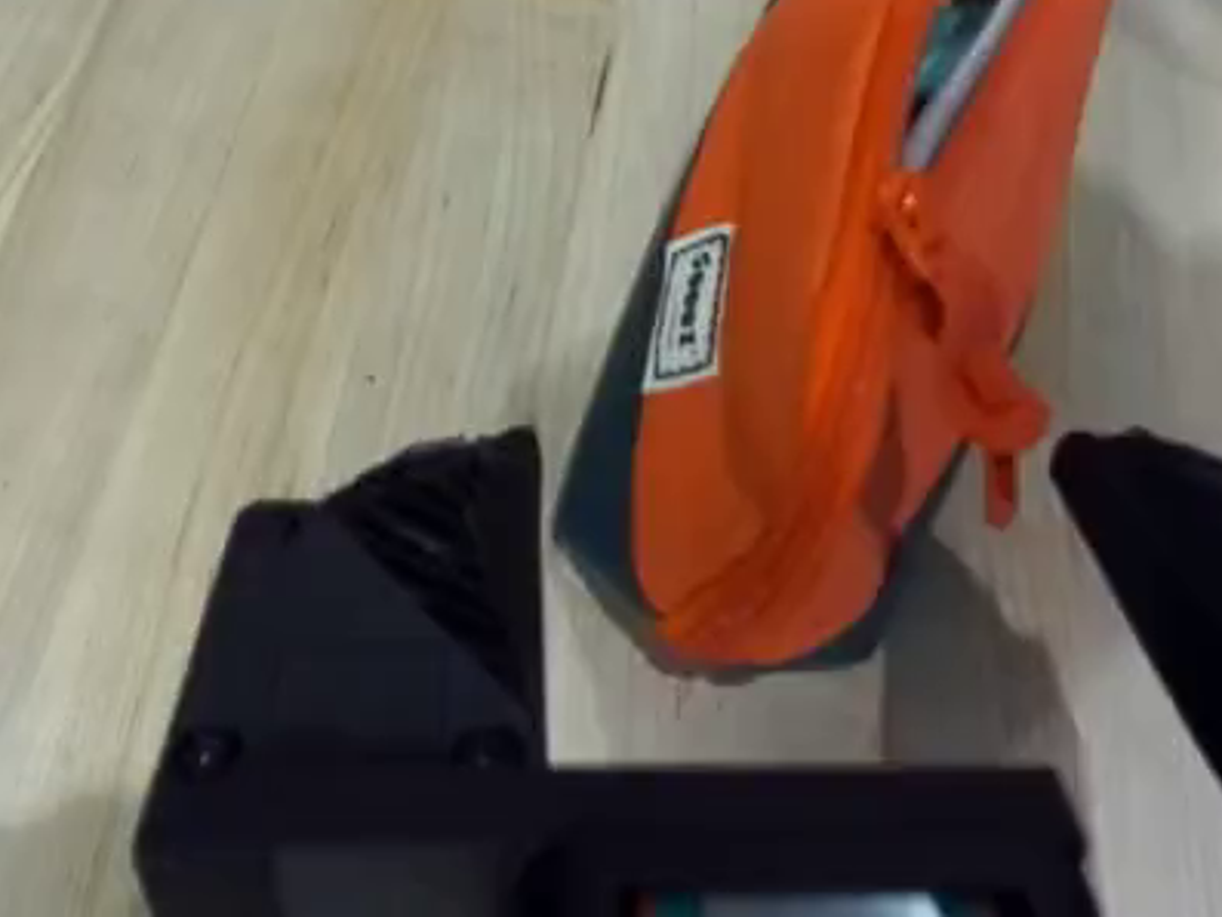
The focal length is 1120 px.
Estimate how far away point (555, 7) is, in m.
0.328
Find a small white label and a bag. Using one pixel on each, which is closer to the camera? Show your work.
Small white label: at (684, 358), depth ≈ 23.3 cm
Bag: at (807, 376), depth ≈ 19.3 cm
Comparison: 19.3 < 23.3
Answer: bag
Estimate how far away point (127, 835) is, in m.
0.222
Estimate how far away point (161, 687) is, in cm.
23.5
